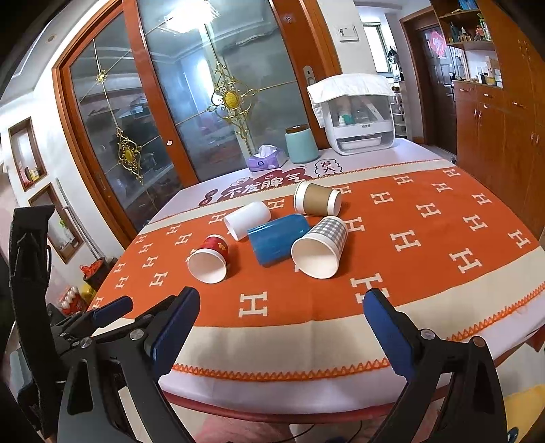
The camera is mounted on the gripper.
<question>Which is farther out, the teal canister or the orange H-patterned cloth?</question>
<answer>the teal canister</answer>
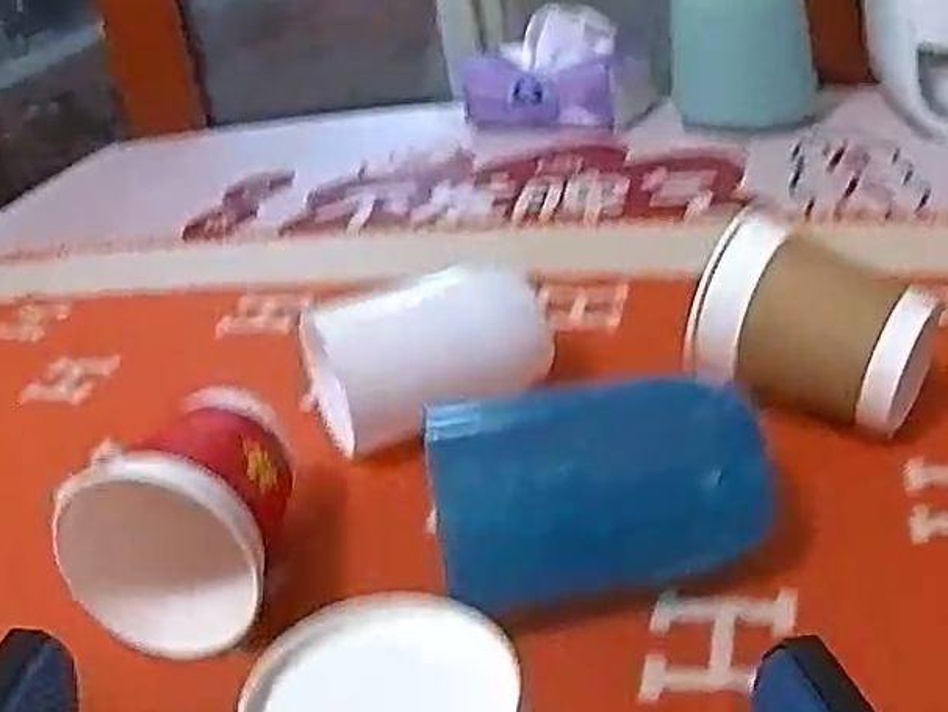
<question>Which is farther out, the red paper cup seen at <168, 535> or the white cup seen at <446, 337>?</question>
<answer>the white cup</answer>
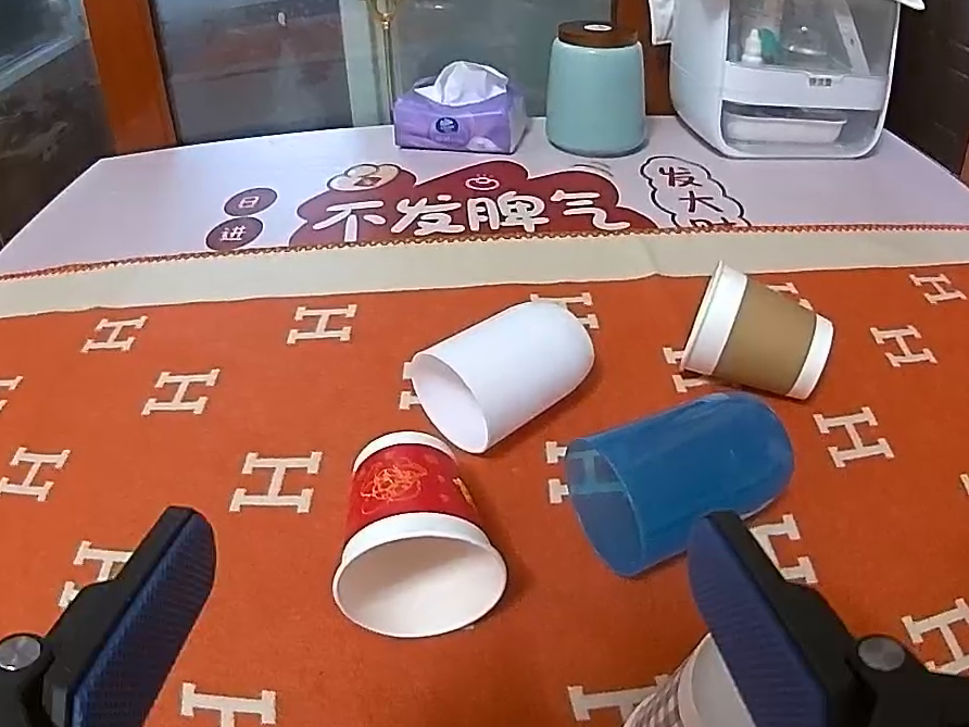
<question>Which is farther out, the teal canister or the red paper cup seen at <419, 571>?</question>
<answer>the teal canister</answer>
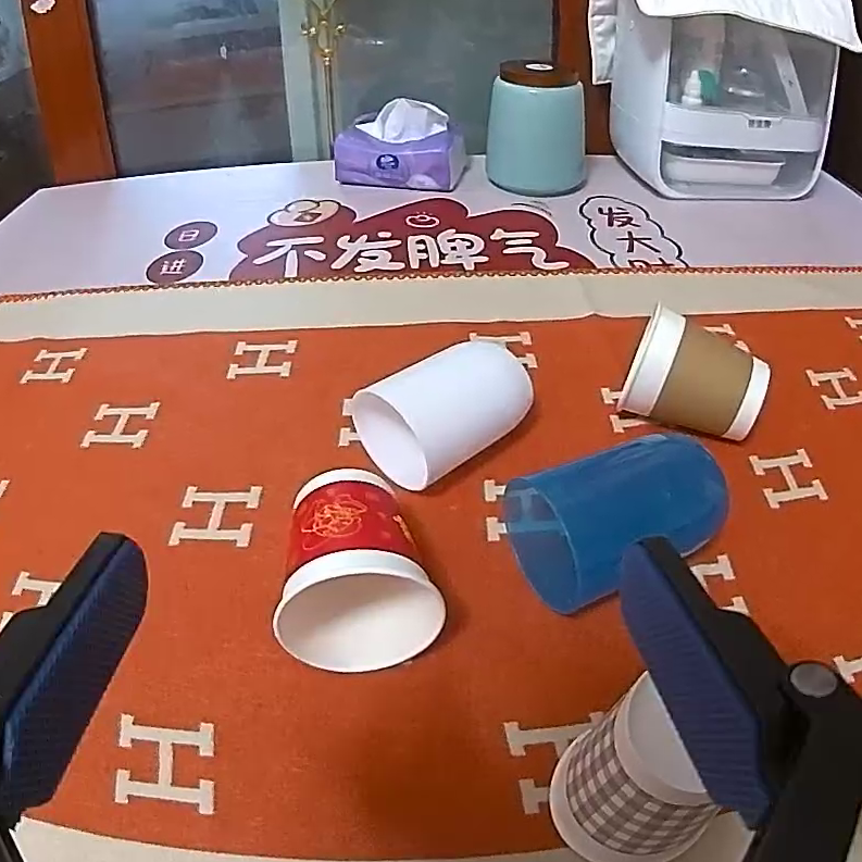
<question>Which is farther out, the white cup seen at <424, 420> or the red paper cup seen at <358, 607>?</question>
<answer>the white cup</answer>
